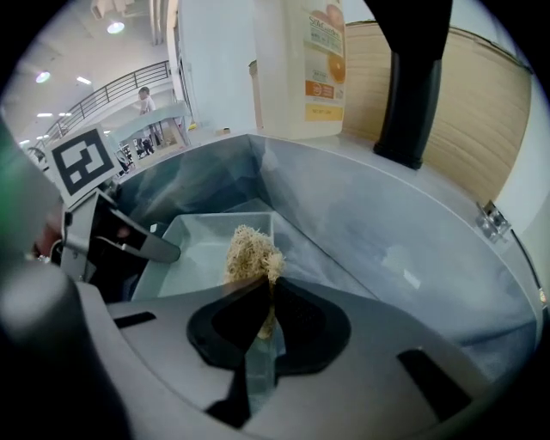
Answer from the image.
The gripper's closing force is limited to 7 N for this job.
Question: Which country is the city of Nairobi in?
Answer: Nairobi is in Kenya.

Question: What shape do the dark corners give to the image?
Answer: The dark corners give the image a rounded, fisheye look.

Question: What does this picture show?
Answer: A wide-angle view from a gripper shows its dark jaws at a tan, fibrous clump above a pale tray, with a bottle and a brown panel behind and a large bright room in the background.

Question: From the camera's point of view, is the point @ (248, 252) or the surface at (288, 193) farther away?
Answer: surface at (288, 193)

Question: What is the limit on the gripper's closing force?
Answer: The closing force is limited to 7 N.

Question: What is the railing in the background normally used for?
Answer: A railing is normally used to keep people from falling off a raised edge or stairs.

